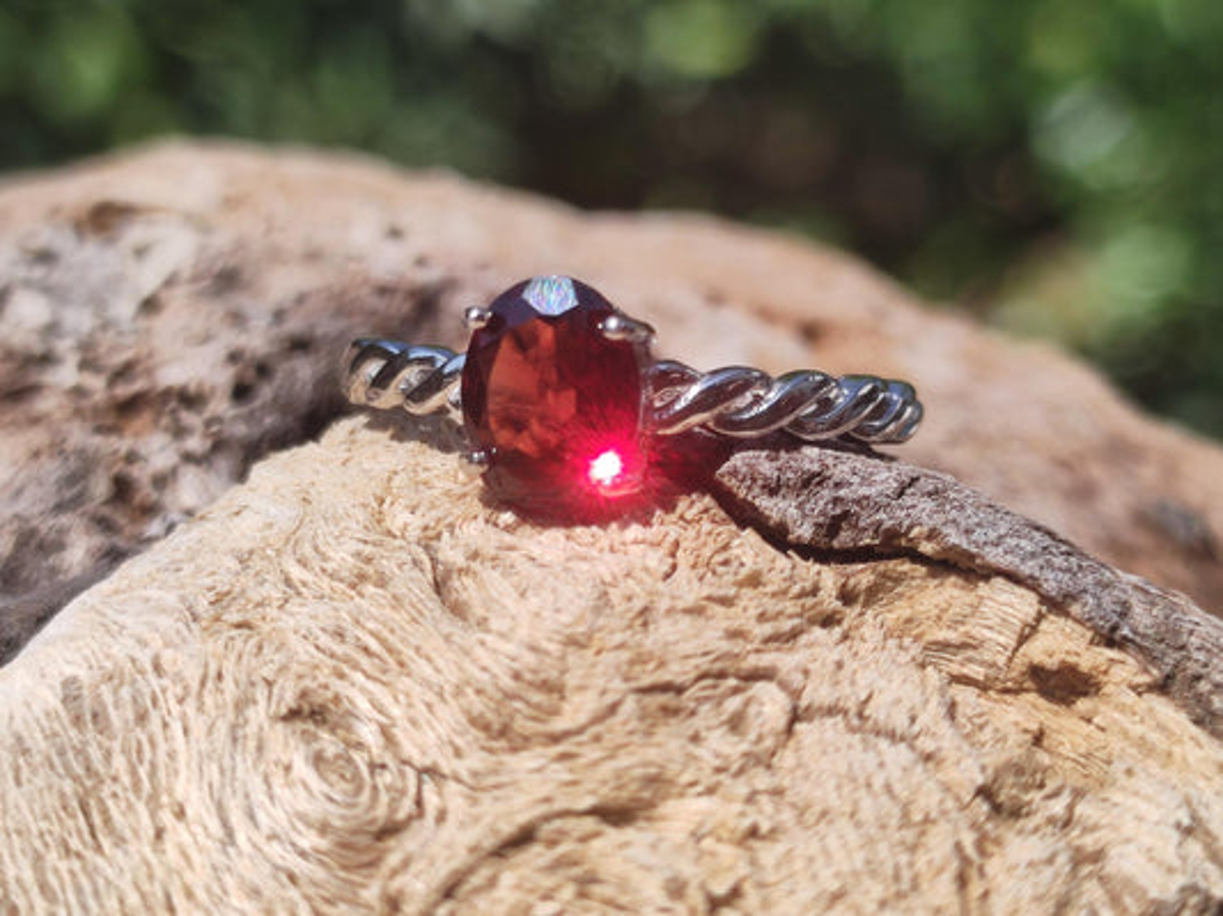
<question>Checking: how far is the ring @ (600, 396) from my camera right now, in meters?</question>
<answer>Close to 0.064 m.</answer>
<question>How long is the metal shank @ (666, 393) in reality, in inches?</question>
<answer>About 0.8 in.</answer>
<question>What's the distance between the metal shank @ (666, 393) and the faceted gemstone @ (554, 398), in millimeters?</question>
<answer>Around 4 mm.</answer>
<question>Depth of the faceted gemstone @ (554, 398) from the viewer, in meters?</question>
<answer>Maybe 0.064 m.</answer>
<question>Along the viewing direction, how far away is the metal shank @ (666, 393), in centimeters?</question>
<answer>Roughly 6.5 cm.</answer>
